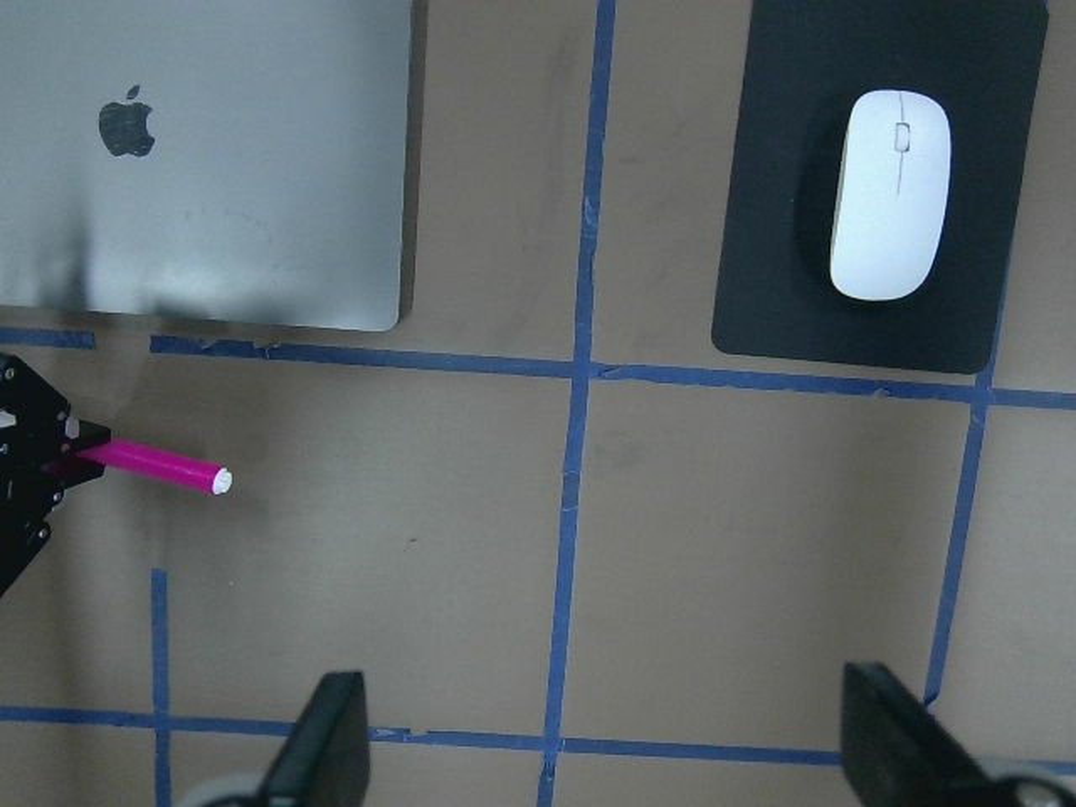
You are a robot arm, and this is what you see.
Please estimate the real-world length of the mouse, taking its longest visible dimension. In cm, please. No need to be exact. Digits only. 11
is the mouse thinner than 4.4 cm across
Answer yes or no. no
